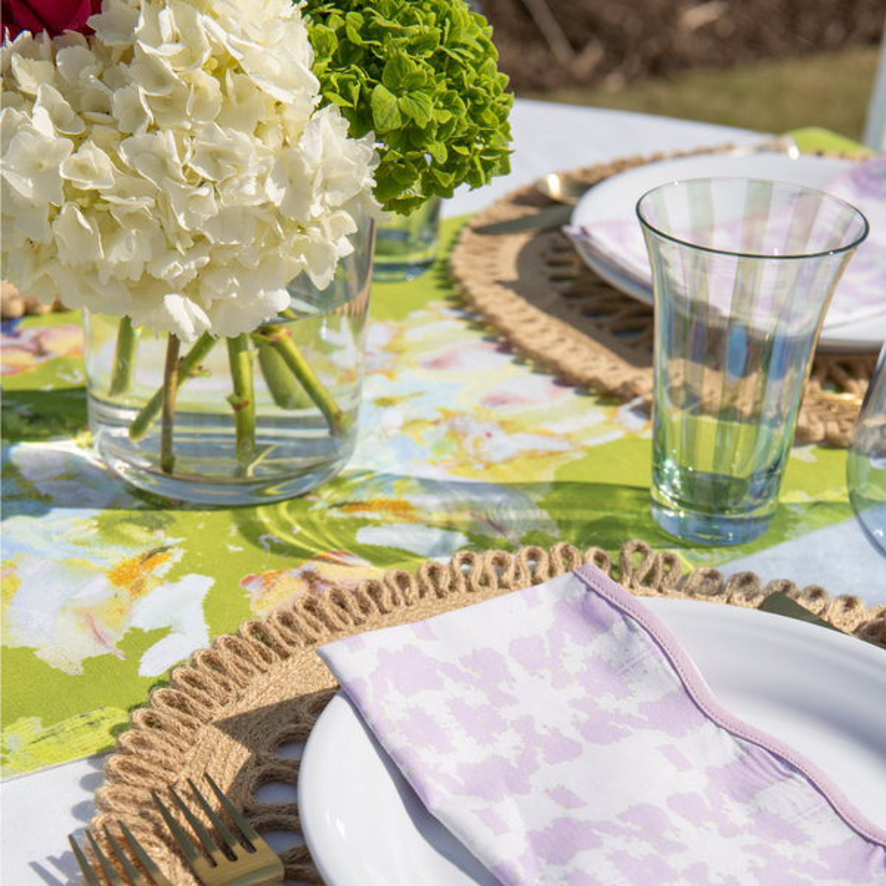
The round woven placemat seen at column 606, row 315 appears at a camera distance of 718 millimetres.
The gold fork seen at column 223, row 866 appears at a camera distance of 437 millimetres.
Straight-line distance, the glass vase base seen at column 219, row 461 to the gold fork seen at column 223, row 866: 187 millimetres.
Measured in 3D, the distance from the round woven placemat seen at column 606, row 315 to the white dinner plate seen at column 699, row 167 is 131 millimetres.
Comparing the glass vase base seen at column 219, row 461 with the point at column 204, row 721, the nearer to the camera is the point at column 204, row 721.
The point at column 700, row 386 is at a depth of 551 millimetres.
